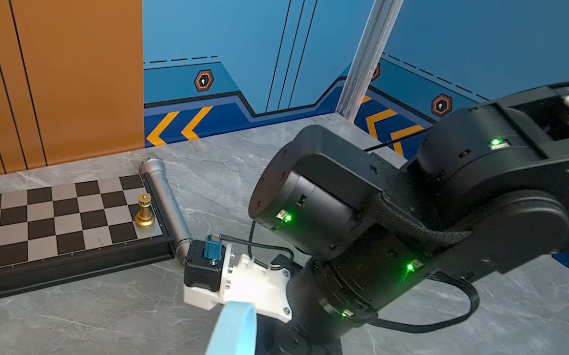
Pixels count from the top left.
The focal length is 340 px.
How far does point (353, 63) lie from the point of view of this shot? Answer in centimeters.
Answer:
100.0 centimeters
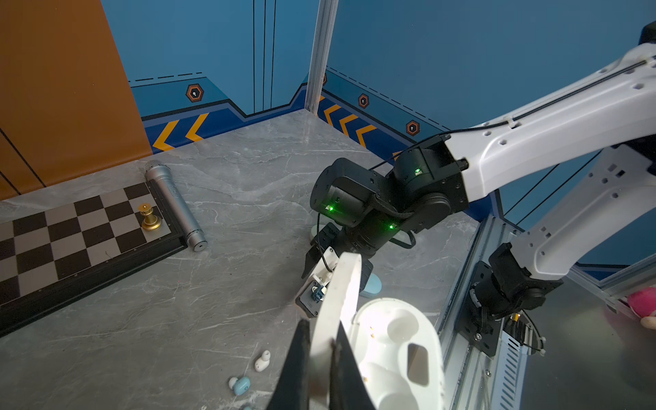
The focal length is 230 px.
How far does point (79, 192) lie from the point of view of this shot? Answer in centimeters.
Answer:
46.1 centimeters
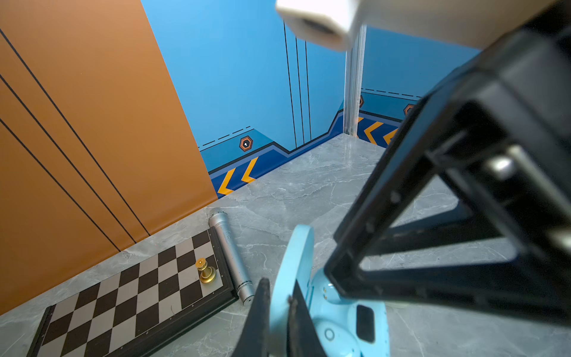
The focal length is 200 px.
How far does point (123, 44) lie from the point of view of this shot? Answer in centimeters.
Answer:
37.9 centimeters
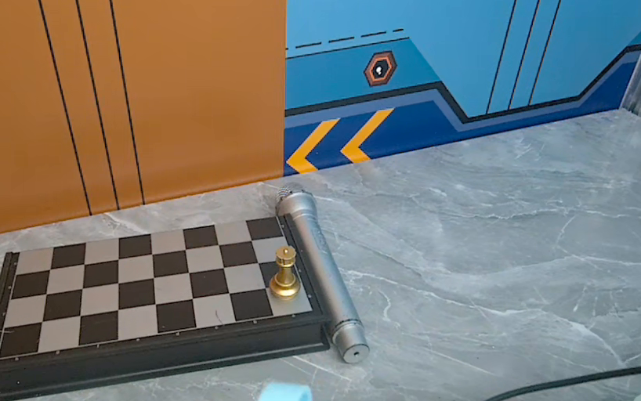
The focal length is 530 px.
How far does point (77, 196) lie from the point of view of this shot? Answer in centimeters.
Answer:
64.5 centimeters
